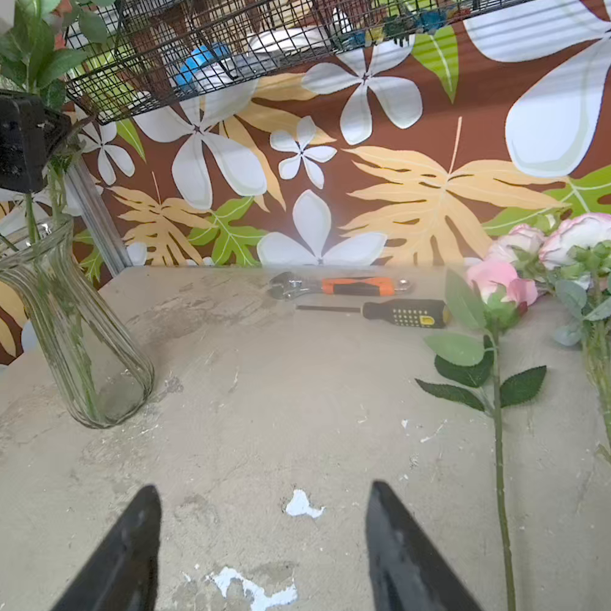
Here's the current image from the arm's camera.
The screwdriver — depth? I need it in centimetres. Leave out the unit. 43.8
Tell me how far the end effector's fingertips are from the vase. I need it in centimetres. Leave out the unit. 40.5
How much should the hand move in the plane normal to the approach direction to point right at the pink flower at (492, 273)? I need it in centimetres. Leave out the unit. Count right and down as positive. 22.5, 9.4
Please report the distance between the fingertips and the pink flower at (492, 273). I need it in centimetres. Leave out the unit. 38.7
